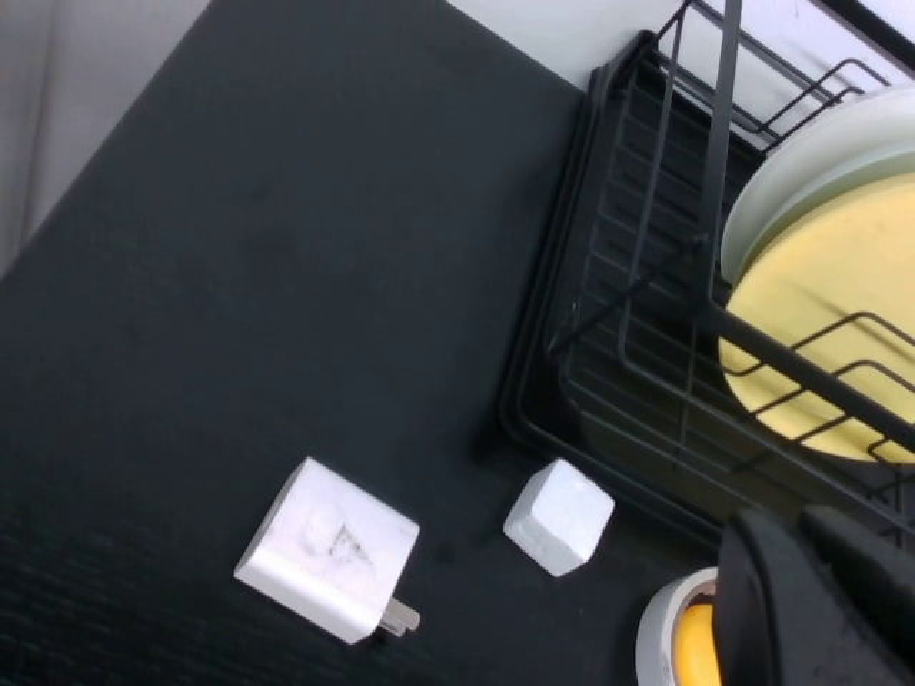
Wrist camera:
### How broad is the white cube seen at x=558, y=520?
4.1 cm

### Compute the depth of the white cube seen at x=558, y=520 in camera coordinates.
38.0 cm

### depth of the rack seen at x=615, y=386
45.4 cm

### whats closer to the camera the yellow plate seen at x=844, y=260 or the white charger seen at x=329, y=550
the white charger

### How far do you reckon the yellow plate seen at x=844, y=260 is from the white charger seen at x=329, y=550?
27.3 cm

